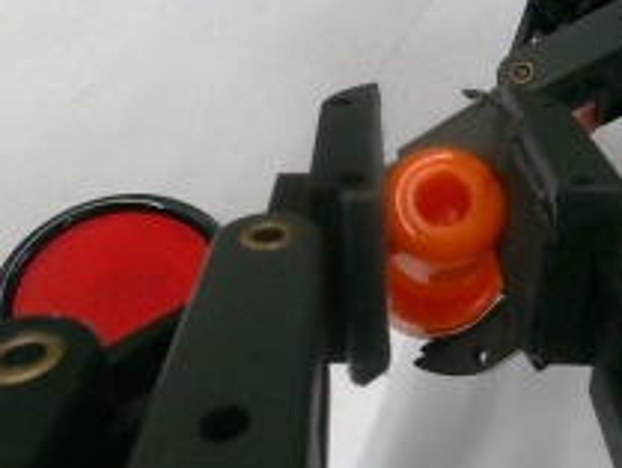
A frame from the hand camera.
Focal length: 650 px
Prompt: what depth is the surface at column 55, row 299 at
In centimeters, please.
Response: 18.5 centimeters

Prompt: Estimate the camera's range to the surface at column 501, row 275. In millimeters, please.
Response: 93 millimeters

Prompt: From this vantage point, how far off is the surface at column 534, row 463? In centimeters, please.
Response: 17.7 centimeters

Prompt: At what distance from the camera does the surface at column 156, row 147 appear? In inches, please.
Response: 9.1 inches

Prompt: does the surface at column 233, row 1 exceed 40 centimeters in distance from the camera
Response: No

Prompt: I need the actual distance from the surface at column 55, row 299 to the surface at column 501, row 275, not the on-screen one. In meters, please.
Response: 0.134 meters

